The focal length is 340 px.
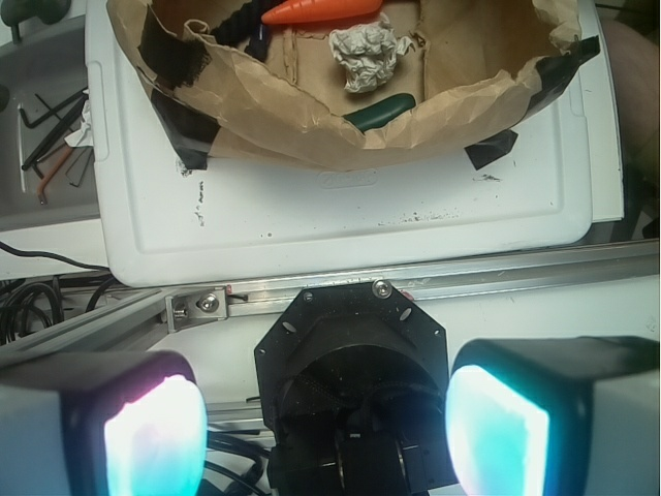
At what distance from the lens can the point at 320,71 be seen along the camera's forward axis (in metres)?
0.264

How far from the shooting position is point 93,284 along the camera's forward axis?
0.328 metres

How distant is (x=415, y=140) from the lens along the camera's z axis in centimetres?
15.8

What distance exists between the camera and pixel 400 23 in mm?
256

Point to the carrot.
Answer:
(321,10)

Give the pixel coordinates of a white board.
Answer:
[341,216]

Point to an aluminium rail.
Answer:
(434,285)

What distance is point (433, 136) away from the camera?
0.519 feet

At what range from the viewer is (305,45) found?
263mm
